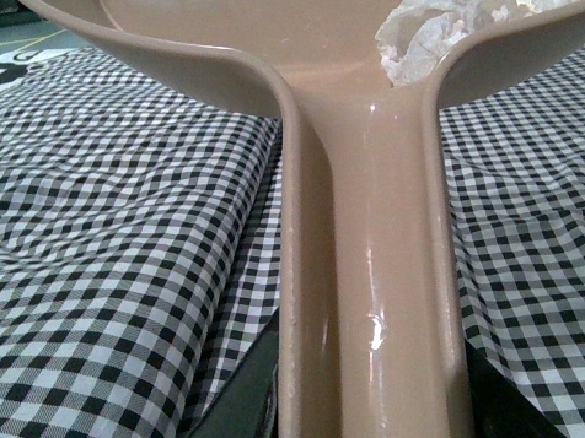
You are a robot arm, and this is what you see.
**Question:** What depth would a depth sensor at the camera report for the spot at [116, 333]?
[A] 6.2 in
[B] 12.7 in
[C] 25.7 in
[D] 3.1 in
**Answer:** B

**Question:** Estimate depth: the spot at [393, 203].
[A] 7.4 in
[B] 3.5 in
[C] 15.6 in
**Answer:** B

**Question:** Guess how far the spot at [73, 122] is from the lens.
[A] 56.1 in
[B] 26.6 in
**Answer:** B

**Question:** Is the spot at [428, 342] further back in the scene than the spot at [46, 376]?
[A] No
[B] Yes
**Answer:** A

**Question:** The spot at [105, 192] — depth?
[A] 9.6 in
[B] 14.1 in
[C] 6.5 in
[D] 20.8 in
**Answer:** D

